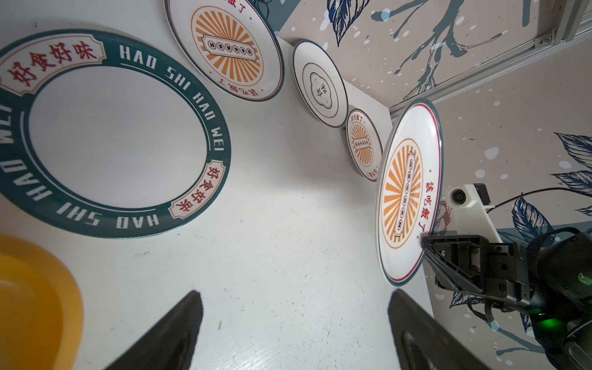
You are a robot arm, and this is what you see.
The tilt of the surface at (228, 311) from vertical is 90°.
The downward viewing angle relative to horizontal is 44°.
